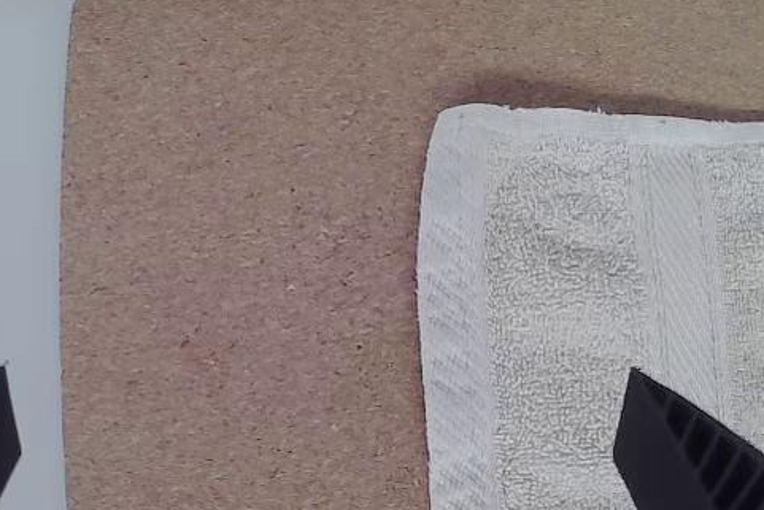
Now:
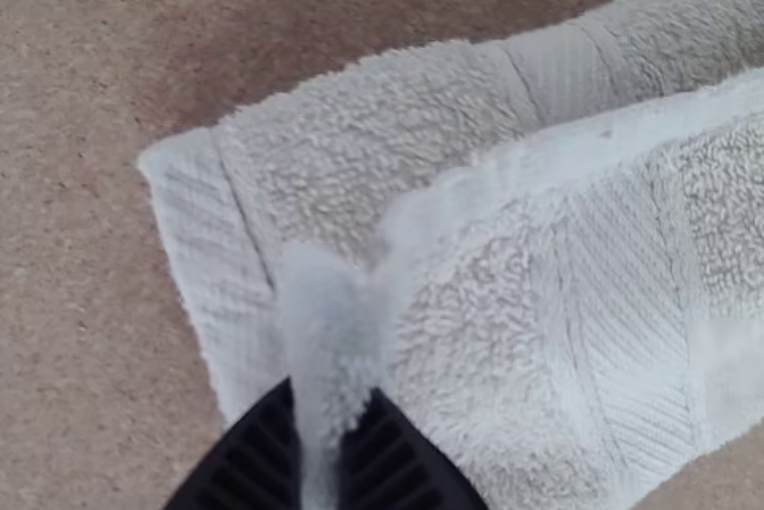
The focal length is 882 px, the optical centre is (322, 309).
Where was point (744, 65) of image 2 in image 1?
out of view
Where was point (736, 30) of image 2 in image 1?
out of view
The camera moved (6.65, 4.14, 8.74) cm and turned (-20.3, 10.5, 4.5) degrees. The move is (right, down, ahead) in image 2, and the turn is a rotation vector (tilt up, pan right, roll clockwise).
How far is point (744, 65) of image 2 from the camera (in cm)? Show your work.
Same point in image 1: out of view, so can't triangulate
Estimated depth ≈ 15.3 cm
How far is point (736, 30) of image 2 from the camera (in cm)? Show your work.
Same point in image 1: out of view, so can't triangulate
Estimated depth ≈ 15.2 cm
